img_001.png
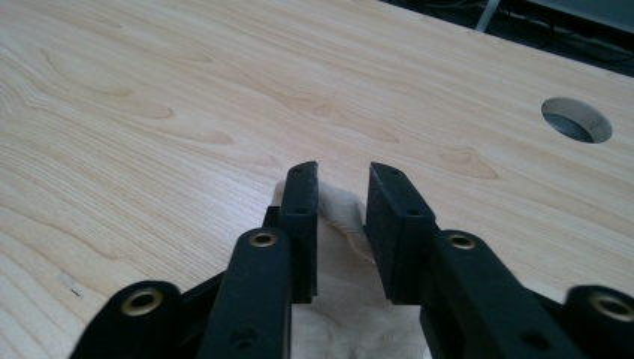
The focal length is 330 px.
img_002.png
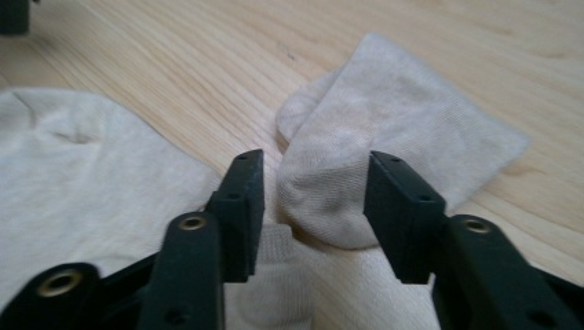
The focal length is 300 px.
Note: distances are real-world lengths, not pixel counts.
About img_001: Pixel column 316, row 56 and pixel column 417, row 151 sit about 123 mm from each other.
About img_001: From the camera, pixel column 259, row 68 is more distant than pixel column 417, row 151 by 43 mm.
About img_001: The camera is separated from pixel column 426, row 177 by 204 mm.
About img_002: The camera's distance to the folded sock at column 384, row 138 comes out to 121 mm.
